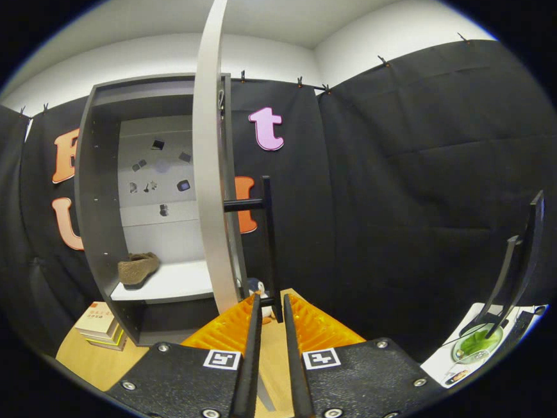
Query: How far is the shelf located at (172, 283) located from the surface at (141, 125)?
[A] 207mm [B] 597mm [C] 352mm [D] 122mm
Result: B
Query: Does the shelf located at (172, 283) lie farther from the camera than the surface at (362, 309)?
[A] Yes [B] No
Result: B
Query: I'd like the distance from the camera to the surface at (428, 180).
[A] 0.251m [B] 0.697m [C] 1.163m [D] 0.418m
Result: B
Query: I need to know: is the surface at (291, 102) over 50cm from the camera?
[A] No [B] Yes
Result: B
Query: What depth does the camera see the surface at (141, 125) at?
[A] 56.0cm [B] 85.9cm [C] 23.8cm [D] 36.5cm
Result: A
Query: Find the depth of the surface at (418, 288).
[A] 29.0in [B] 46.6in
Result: A
